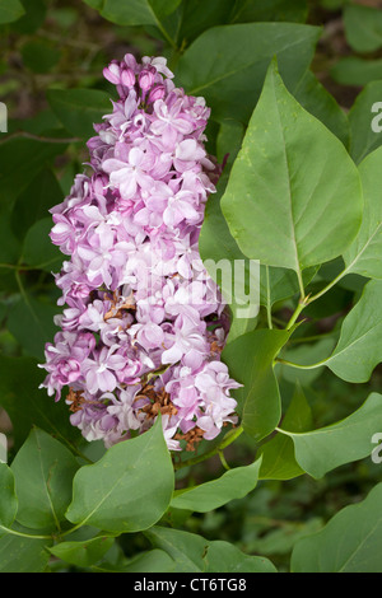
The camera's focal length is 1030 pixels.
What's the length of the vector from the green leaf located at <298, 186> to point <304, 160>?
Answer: About 1.0 centimeters
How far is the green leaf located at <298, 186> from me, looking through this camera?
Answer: About 38.2 centimeters
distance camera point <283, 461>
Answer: About 42.8 centimeters
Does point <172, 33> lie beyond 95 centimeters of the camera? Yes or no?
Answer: No
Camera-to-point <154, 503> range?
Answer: About 39.7 centimeters
